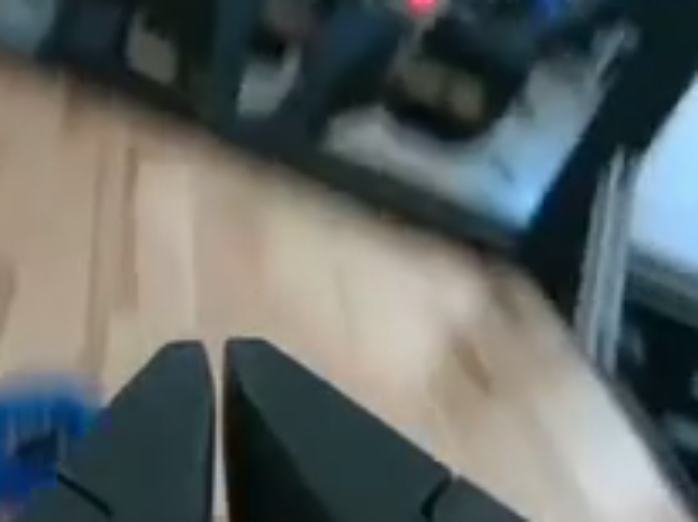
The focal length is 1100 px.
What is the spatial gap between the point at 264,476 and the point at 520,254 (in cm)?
75.8

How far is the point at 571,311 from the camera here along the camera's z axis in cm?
79.5

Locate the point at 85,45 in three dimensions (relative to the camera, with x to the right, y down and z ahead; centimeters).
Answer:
(-18.1, -14.8, 72.8)

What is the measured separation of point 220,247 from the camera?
600mm

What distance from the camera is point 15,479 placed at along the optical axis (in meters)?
0.342

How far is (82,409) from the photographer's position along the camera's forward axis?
1.242 feet

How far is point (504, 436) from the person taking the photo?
57.0 centimetres

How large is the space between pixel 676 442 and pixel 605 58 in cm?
31.2

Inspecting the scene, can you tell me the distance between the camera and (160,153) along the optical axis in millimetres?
679

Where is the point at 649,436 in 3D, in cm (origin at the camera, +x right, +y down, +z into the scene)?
(16.2, 9.7, 66.5)

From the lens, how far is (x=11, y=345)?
41.7 centimetres

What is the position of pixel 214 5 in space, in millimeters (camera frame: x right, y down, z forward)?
(-53, -99, 418)

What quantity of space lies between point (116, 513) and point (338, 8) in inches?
14.76

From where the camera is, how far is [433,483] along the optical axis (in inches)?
3.06

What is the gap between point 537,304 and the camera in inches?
30.56

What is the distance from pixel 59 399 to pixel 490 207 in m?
0.506
